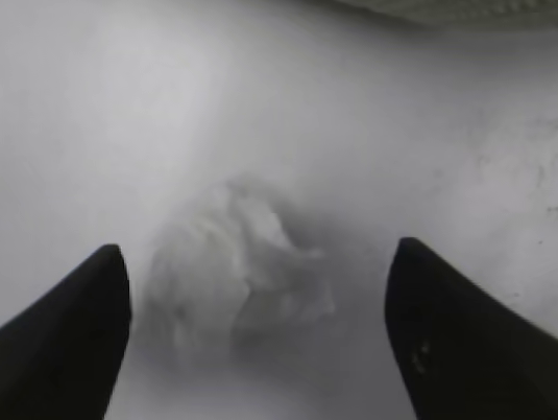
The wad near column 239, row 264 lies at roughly 17.1 cm from the camera.
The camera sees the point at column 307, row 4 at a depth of 16.3 cm.
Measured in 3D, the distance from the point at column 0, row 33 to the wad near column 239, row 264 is 10.7 cm.
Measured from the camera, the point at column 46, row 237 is 16.8 cm away.
